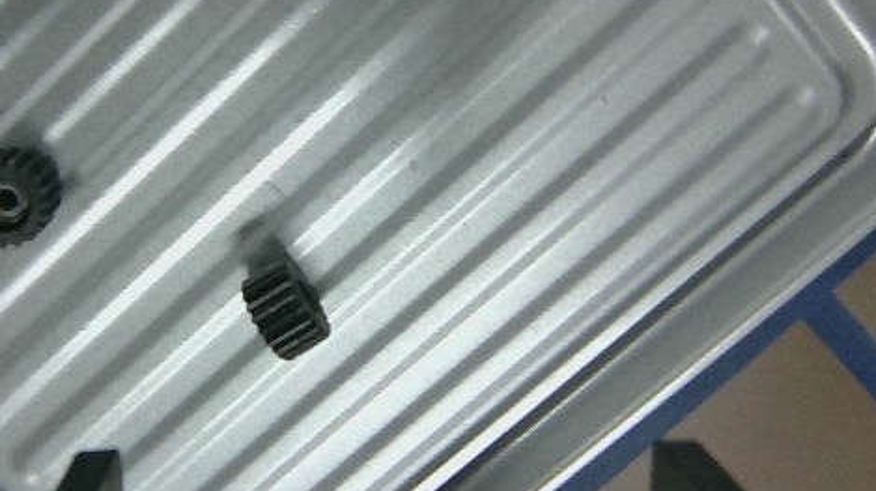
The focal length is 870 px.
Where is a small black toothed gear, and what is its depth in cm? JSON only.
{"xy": [8, 191], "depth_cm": 19.6}
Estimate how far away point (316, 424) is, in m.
0.219
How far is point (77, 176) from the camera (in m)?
0.203
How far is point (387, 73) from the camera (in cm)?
19.9
